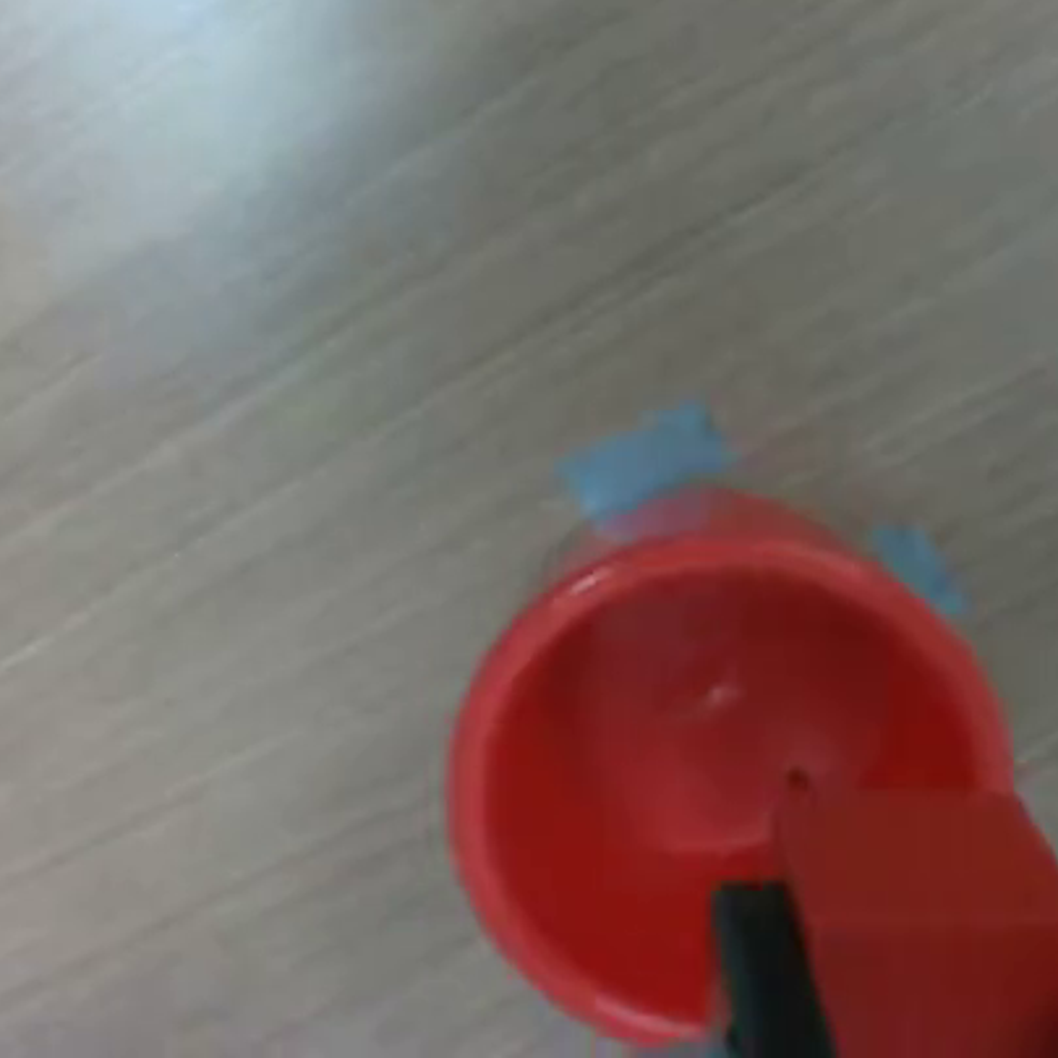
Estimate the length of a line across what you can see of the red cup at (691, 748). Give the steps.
Physical size ≈ 8.9 cm
Edge pixels: (481, 915), (899, 585)
Size in pixels = √((899 - 481)² + (915 - 585)²) = 533 px
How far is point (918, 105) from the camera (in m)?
0.320
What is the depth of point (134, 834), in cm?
35.2
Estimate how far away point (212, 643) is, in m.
0.344
